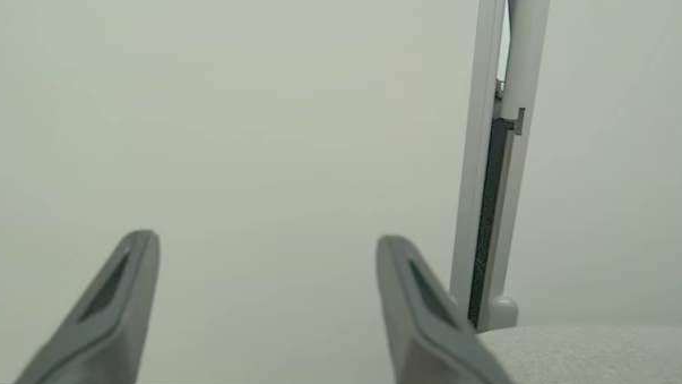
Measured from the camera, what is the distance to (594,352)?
0.46 metres

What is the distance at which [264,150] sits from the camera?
2.318 ft

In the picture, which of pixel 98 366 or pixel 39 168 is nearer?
pixel 98 366

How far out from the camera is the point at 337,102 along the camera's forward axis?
69.6cm

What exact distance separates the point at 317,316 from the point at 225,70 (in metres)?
0.36

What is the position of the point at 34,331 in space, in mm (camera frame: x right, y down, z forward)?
(-452, 205, 757)

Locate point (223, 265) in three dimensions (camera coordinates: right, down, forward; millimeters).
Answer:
(-164, 102, 750)

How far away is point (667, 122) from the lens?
0.73 metres

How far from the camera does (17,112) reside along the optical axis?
2.194ft

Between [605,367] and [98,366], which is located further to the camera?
[605,367]

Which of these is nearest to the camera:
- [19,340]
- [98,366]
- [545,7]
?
[98,366]

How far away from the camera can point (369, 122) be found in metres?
0.71

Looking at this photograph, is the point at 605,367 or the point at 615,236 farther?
the point at 615,236

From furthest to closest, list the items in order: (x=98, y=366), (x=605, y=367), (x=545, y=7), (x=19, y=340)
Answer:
(x=19, y=340) → (x=545, y=7) → (x=605, y=367) → (x=98, y=366)

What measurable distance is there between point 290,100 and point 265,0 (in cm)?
11.9

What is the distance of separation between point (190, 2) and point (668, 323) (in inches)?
30.58

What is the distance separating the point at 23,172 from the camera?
692 millimetres

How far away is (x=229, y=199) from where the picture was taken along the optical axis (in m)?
0.72

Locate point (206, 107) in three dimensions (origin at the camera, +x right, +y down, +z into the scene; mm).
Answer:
(-170, -107, 685)

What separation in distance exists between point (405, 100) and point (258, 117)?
0.600 ft

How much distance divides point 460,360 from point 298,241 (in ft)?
2.22

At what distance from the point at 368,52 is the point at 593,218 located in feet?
1.21

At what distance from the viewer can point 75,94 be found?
668mm
